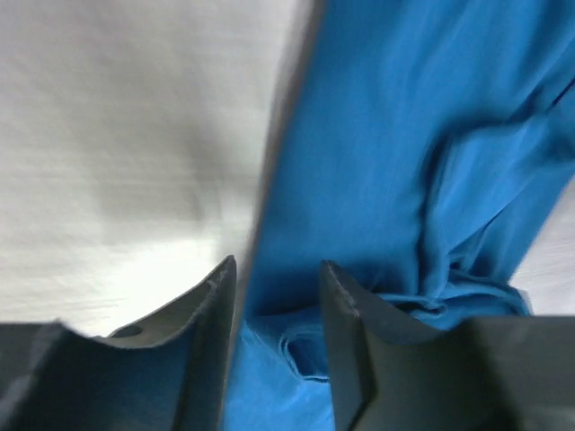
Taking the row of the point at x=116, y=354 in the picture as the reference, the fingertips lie above it.
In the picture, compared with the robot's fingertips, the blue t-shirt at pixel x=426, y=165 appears higher.
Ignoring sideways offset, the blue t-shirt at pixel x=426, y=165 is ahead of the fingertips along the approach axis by 5.8 centimeters.
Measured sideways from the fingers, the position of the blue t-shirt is 7.7 centimeters to the right.
